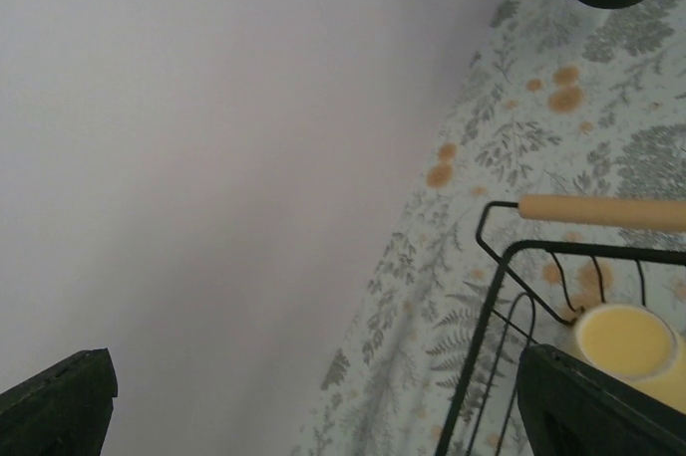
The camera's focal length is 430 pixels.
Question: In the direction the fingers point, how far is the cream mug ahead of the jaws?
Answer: 15.5 cm

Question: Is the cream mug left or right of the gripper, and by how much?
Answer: 21.0 cm to the right

